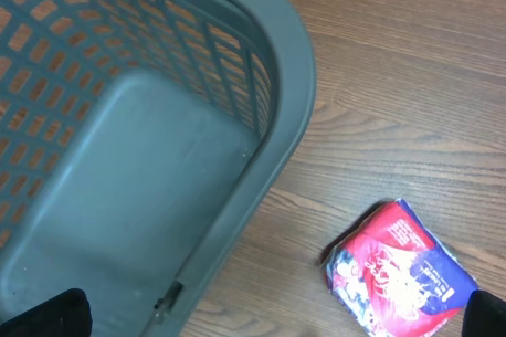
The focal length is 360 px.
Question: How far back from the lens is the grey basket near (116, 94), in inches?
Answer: Somewhere near 18.0 inches.

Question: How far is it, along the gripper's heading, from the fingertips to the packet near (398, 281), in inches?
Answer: 8.7 inches more.

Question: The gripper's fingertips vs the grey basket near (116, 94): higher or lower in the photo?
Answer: In the photo, the gripper's fingertips appear lower than the grey basket near (116, 94).

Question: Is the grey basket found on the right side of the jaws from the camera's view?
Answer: Nope

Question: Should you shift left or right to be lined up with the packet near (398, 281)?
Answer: Right for the packet near (398, 281).

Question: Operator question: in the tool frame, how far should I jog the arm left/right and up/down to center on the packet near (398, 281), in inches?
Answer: You'd move 5.3 inches right and 7.3 inches down.

